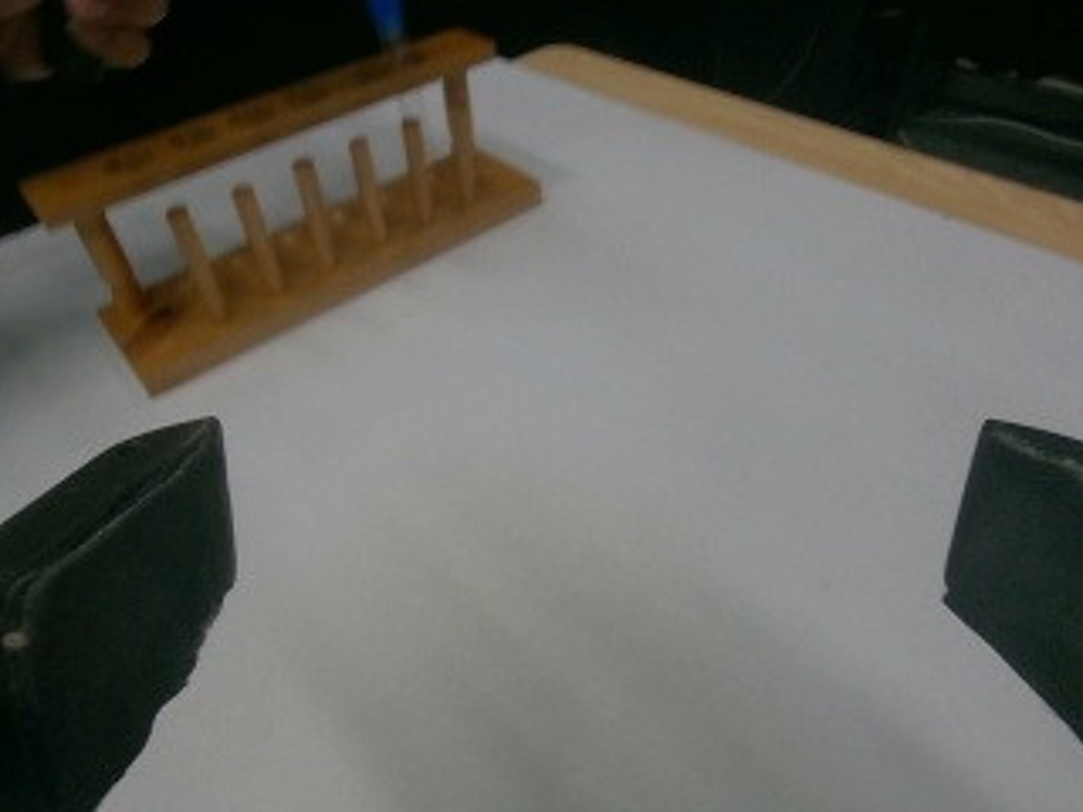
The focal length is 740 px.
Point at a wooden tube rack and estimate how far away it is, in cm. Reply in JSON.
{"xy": [306, 262], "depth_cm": 38.2}
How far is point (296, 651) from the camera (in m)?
0.244
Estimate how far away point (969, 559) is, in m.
0.083
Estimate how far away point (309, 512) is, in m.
0.285
